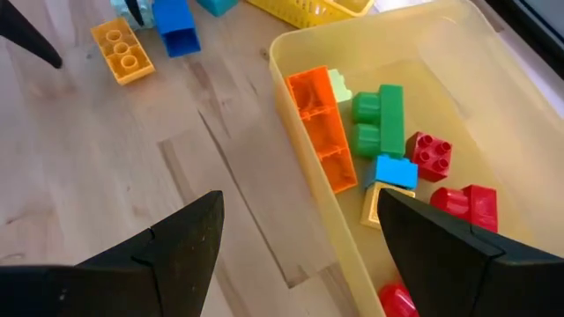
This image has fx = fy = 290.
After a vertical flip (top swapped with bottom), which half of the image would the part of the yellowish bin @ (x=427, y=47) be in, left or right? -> right
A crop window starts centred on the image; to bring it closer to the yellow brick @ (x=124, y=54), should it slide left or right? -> left
